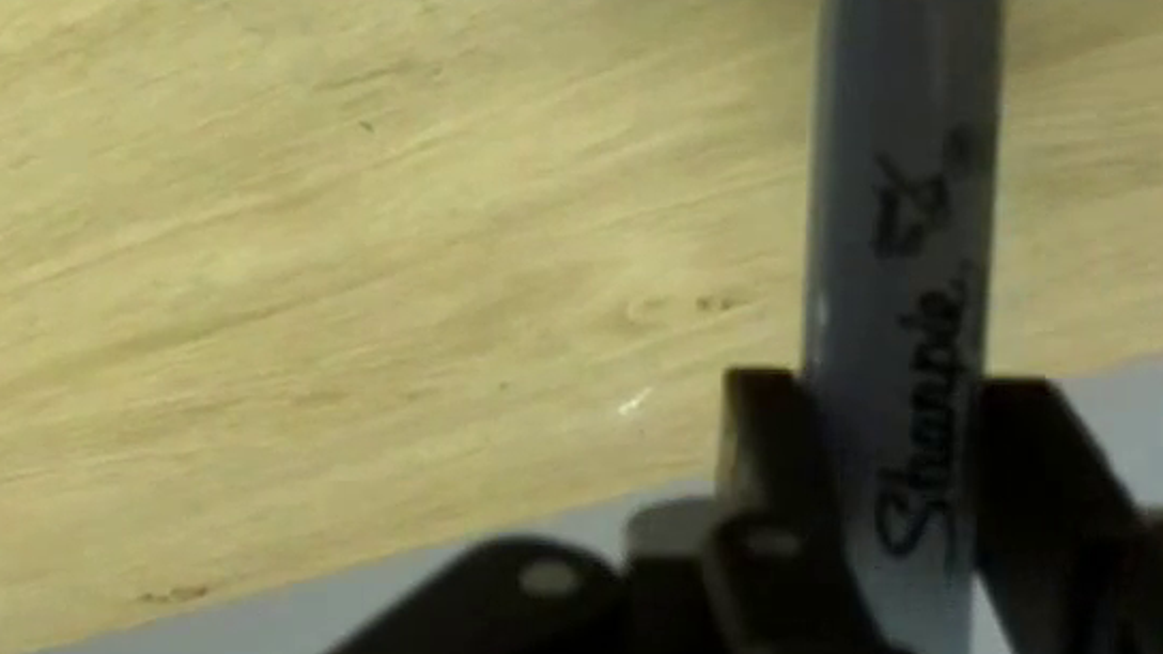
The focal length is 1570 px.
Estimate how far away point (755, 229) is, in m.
0.41
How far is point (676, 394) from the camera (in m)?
0.47
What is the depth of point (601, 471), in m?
0.51
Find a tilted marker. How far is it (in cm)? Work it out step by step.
Pixel: (905, 178)
Edge pixels: (807, 290), (987, 298)
Span in pixels = √((987 − 807)² + (298 − 290)²) = 180 px
Real span ≈ 1.8 cm
Distance = focal length × real span ÷ span in pixels = 1570 × 1.8 ÷ 180 = 15.7 cm
